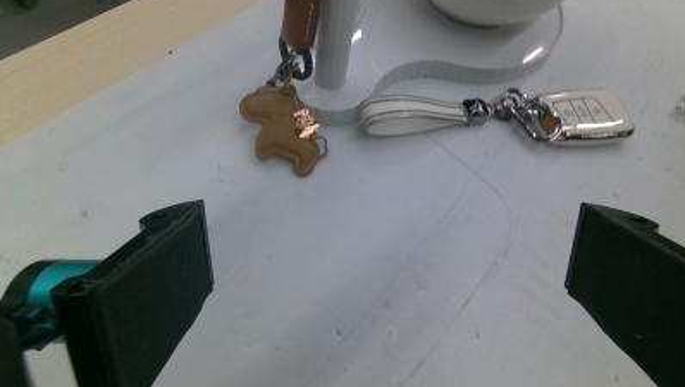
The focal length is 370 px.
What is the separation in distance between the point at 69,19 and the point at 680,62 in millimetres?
1401

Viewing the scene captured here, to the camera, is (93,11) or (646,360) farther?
(93,11)

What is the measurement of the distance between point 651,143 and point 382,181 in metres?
0.201

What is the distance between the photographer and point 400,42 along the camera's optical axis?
0.849ft

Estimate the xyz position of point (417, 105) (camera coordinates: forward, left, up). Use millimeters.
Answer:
(228, -46, 54)

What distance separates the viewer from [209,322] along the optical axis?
0.586 ft

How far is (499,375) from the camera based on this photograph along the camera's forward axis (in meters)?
0.180

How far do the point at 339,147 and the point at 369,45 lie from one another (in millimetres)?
79

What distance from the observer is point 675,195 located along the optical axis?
0.240m

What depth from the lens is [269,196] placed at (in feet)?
0.692

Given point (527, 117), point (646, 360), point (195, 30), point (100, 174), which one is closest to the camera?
point (646, 360)

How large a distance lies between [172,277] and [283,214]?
5.17 inches

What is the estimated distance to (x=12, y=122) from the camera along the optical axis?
0.789 ft

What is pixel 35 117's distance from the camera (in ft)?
0.799

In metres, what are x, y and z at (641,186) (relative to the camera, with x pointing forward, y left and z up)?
(0.240, -0.198, 0.005)

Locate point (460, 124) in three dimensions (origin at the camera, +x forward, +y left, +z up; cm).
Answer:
(24.6, -7.8, 4.6)

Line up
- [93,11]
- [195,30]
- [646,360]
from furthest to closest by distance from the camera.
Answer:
[93,11] > [195,30] > [646,360]

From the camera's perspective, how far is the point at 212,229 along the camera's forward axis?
0.654ft

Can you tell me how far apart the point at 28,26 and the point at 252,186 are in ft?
4.240

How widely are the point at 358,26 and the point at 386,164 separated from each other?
0.350 feet

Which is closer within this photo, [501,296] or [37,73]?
[501,296]

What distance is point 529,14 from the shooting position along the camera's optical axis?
244mm

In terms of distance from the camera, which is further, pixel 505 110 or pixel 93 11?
pixel 93 11
